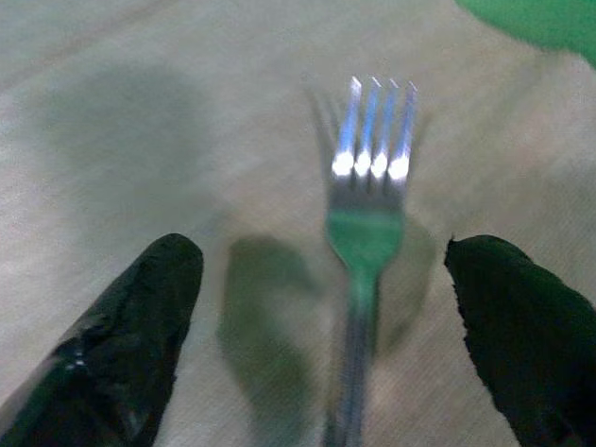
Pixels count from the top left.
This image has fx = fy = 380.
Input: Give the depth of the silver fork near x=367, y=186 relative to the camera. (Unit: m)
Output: I'd estimate 0.134 m.
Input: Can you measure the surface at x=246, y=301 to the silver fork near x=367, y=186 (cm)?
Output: Looks like 5.7 cm.
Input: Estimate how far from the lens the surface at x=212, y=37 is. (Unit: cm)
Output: I'd estimate 17.3 cm.
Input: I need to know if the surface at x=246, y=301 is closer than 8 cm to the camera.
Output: No.
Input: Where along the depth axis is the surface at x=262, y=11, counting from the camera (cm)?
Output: Estimated at 18.1 cm.
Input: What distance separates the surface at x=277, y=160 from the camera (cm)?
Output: It's roughly 14.1 cm from the lens.
